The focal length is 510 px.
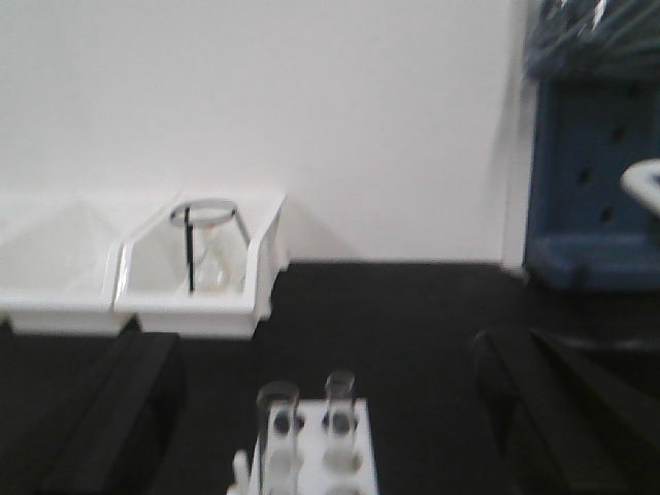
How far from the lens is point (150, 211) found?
29.99 inches

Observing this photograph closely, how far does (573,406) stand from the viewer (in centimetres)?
8.5

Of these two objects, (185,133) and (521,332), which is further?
(185,133)

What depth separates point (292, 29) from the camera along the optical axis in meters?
0.659

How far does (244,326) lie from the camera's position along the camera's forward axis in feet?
1.926

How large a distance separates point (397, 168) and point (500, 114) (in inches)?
5.95

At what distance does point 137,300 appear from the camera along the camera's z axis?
0.565 meters

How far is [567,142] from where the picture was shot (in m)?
0.654

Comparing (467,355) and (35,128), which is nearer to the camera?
(467,355)

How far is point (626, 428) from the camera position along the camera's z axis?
0.071 metres

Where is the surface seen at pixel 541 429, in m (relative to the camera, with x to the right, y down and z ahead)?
(0.032, 0.030, 0.078)

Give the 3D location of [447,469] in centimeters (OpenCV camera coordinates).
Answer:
(9.5, 19.3, 41.9)

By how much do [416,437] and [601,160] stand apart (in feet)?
1.433

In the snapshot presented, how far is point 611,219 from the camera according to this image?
2.257 feet

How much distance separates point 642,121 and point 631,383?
0.320 meters

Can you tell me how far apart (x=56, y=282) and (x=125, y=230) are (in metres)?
0.128

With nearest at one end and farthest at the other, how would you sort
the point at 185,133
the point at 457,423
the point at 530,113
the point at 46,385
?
the point at 457,423 < the point at 46,385 < the point at 530,113 < the point at 185,133

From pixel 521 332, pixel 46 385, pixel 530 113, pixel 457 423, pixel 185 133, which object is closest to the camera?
pixel 521 332

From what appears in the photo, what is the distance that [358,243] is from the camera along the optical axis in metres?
0.769

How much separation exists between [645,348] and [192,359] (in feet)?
1.598

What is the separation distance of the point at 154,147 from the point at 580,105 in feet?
1.870

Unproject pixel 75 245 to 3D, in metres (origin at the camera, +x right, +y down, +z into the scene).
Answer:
(-0.361, 0.019, 0.732)

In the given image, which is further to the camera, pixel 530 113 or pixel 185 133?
pixel 185 133
